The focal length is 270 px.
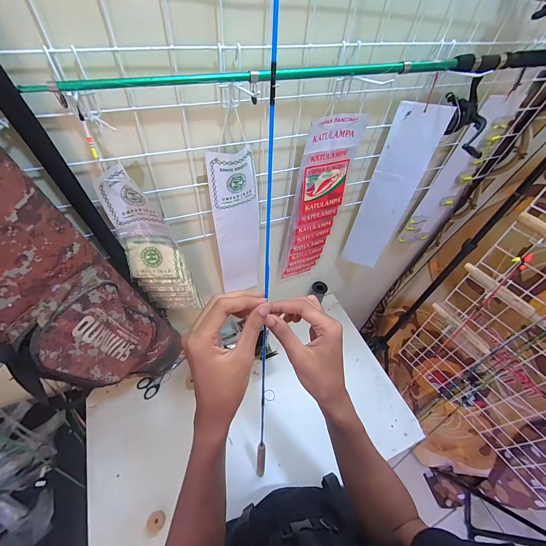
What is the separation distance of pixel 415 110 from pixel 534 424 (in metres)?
0.921

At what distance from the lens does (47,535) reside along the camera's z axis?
548 mm

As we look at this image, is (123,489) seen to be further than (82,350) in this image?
Yes

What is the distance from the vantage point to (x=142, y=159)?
0.392m

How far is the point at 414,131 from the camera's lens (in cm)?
50.0

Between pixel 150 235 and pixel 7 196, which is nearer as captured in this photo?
pixel 7 196

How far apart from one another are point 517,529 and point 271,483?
1.183 m

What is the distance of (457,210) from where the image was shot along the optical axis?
838mm

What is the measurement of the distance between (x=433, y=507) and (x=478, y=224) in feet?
4.077

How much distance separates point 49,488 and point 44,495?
0.013 metres

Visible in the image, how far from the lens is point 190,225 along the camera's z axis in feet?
1.669

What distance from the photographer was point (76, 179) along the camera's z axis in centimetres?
35.8

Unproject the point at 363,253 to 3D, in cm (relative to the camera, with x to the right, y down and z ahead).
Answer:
(25.2, -5.3, 74.5)

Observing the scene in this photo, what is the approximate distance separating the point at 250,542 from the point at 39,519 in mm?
484

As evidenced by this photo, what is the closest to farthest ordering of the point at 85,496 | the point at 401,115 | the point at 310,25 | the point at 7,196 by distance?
the point at 7,196, the point at 310,25, the point at 401,115, the point at 85,496

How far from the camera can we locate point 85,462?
63.8cm

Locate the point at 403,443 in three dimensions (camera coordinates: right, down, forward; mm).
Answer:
(345, 450, 710)

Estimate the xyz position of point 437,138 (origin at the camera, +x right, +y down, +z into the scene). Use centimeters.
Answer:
(31.0, -25.3, 50.6)

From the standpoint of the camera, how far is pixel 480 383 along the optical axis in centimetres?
86.4

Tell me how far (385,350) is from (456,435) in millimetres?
385

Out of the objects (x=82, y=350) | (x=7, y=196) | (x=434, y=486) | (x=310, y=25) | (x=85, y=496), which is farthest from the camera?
(x=434, y=486)

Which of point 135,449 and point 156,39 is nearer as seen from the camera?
point 156,39

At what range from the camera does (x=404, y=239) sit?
0.834 metres
